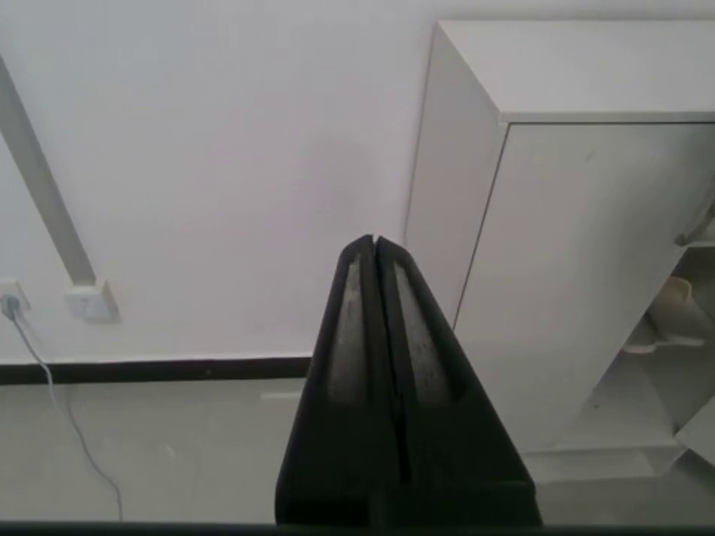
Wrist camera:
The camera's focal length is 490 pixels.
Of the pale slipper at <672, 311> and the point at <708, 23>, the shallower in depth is the point at <708, 23>.
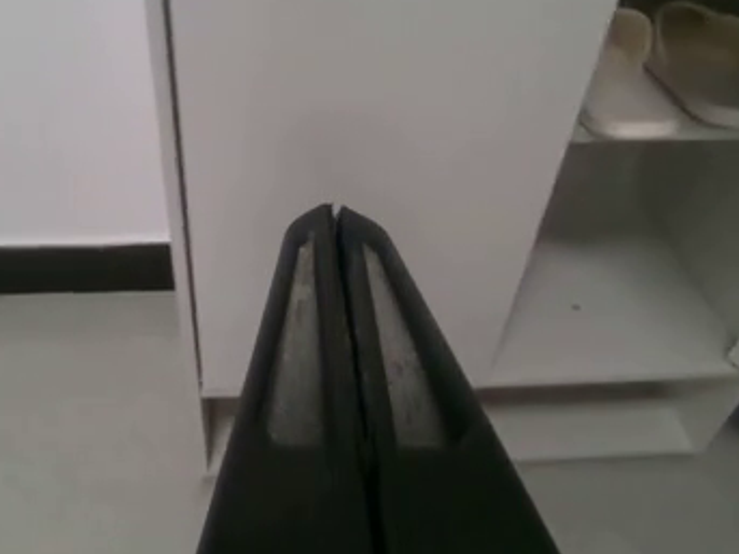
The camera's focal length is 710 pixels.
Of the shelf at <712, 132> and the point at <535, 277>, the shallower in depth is the shelf at <712, 132>.
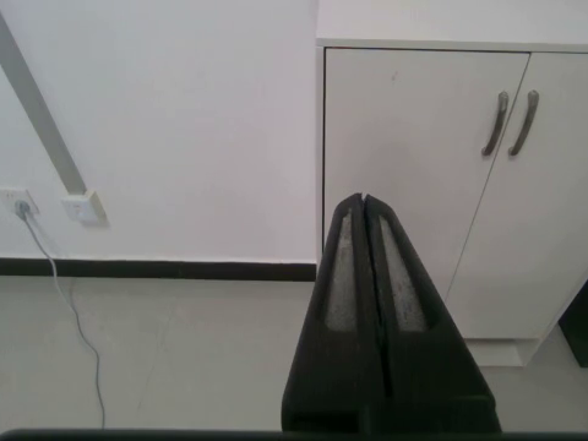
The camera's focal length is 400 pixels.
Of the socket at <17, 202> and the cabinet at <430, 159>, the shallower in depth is the cabinet.
